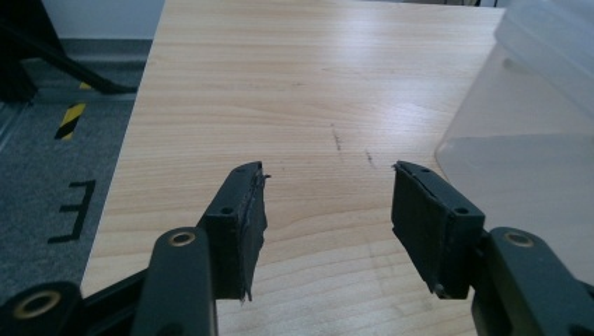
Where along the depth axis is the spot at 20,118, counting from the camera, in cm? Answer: 101.8 cm.
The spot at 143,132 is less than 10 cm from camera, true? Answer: No.
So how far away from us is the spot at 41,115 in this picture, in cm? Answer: 103.6 cm.
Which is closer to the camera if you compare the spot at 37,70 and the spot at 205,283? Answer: The spot at 205,283.
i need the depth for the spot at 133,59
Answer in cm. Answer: 132.2 cm.
